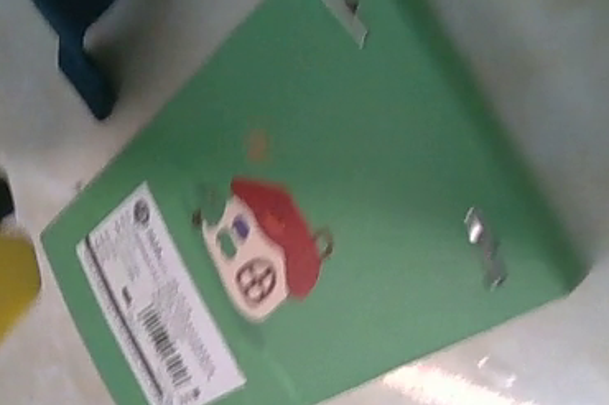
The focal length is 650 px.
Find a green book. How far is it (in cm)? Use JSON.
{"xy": [323, 211], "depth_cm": 15.1}
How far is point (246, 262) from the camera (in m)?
0.169
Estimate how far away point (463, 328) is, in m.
0.138
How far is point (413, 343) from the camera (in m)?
0.146
